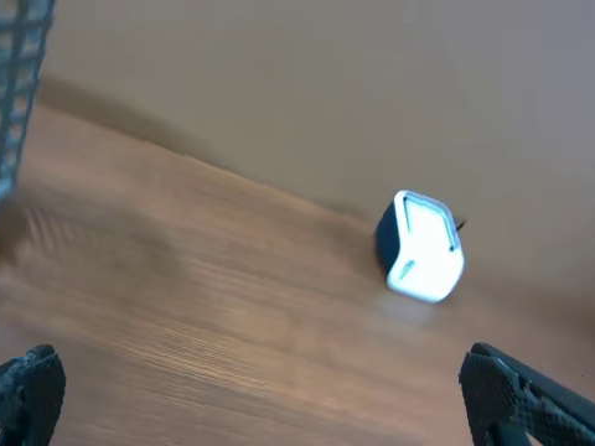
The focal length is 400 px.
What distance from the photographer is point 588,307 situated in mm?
750

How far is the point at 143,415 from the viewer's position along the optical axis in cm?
24.6

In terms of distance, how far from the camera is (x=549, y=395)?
2.82 inches

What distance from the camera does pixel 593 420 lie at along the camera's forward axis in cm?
6.4

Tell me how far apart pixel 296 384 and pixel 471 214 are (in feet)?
1.55

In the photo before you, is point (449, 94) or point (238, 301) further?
point (449, 94)

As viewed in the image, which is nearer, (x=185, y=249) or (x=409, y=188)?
(x=185, y=249)

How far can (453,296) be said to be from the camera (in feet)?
1.86

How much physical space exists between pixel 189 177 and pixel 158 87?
143mm

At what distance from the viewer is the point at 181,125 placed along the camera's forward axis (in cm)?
58.9

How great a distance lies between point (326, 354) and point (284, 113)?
0.35 meters

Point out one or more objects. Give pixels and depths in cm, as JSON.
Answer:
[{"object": "scanner", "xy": [422, 245], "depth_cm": 50.3}]

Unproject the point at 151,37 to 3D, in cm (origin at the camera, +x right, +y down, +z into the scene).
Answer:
(-19.7, -25.0, 52.7)

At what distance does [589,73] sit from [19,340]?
70.4 centimetres

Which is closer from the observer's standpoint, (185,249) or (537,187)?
(185,249)

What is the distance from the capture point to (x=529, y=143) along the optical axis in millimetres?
610

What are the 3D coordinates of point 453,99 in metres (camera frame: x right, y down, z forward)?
(0.215, -0.171, 0.576)

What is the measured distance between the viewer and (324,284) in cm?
46.1
